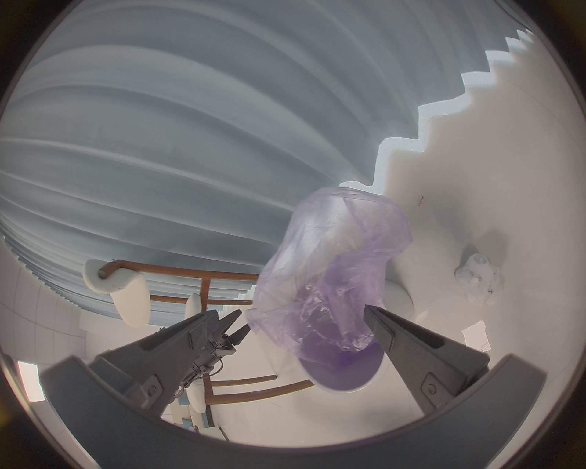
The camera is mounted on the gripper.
Query: In this picture, how far from the camera is the spot at pixel <214, 190>?
a) 46.2 cm b) 89.1 cm c) 171.6 cm d) 330.8 cm
Result: a
Query: How far is the spot at pixel <251, 253> located from the spot at pixel <188, 211>?
a) 31.3 cm b) 57.7 cm
Result: a
Query: Say how far the spot at pixel <429, 251> is from the spot at pixel <252, 120>.
a) 98.9 cm b) 52.2 cm c) 27.5 cm
Result: b
Query: Would you say the spot at pixel <251, 253> sits under 50 cm away from the camera?
a) No b) Yes
Result: a
Query: Camera distance of the spot at pixel <188, 211>?
a) 43.3 cm b) 20.3 cm
Result: a
Query: i need the depth for the spot at pixel <252, 120>
a) 67.9 cm b) 148.1 cm c) 31.1 cm d) 323.2 cm
Result: c
